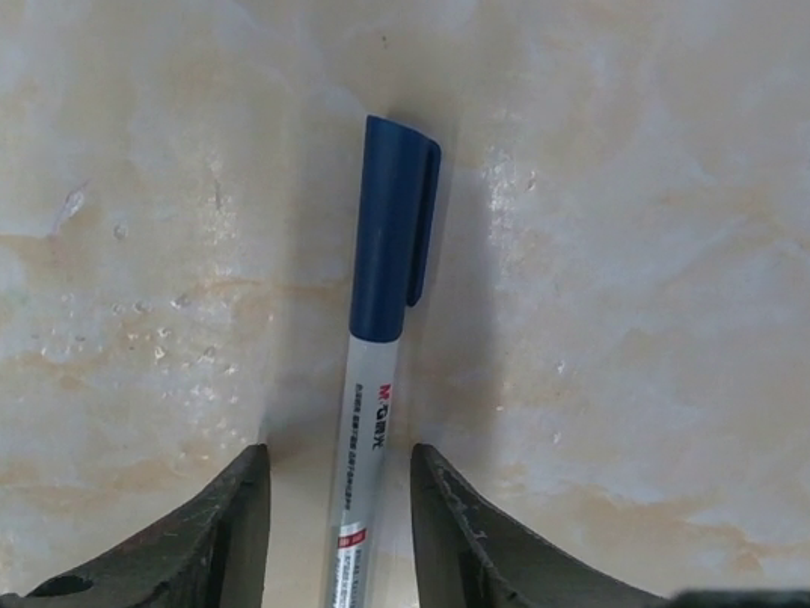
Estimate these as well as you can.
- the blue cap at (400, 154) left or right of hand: right
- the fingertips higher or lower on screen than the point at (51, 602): higher
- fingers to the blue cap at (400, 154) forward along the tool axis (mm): 24
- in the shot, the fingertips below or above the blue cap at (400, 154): below
